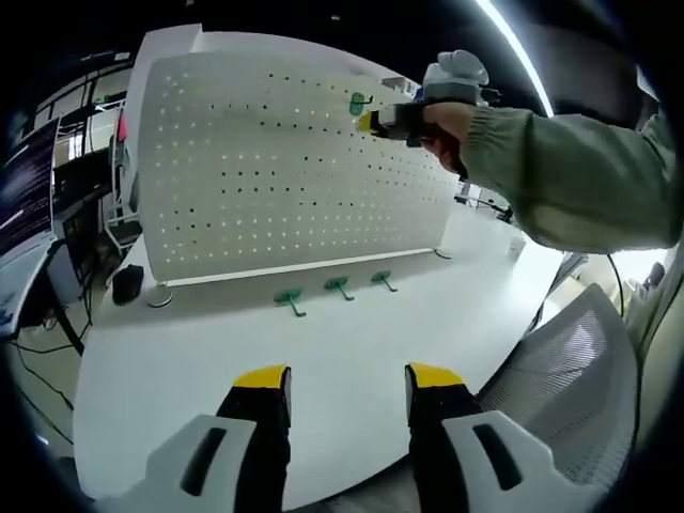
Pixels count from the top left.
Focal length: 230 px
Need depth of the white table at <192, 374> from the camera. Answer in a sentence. From the lens, the white table at <192, 374> is about 7.4 in away.
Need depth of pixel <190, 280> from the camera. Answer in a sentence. From the lens, pixel <190, 280> is about 12.6 in away.
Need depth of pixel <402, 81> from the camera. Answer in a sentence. From the lens, pixel <402, 81> is about 86.0 in away.
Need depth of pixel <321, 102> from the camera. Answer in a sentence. From the lens, pixel <321, 102> is about 11.5 in away.
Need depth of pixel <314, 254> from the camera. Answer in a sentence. From the lens, pixel <314, 254> is about 17.0 in away.
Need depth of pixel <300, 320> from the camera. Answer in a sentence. From the lens, pixel <300, 320> is about 12.1 in away.
